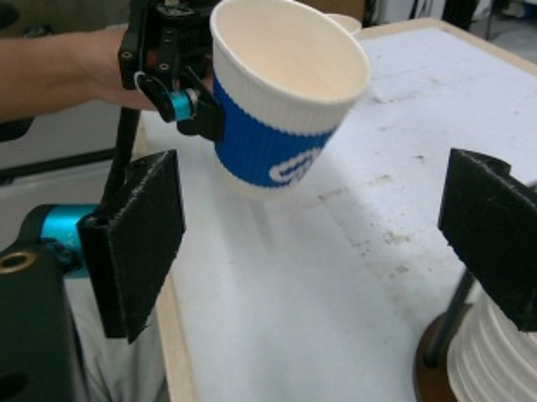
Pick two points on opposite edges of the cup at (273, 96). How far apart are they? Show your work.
Actual span: about 6.9 cm
Edges: (217, 98), (361, 93)
Span in pixels = sqrt((361 - 217)^2 + (98 - 93)^2) = 144 px
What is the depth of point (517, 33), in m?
2.361
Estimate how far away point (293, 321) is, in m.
0.256
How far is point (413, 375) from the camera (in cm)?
22.6
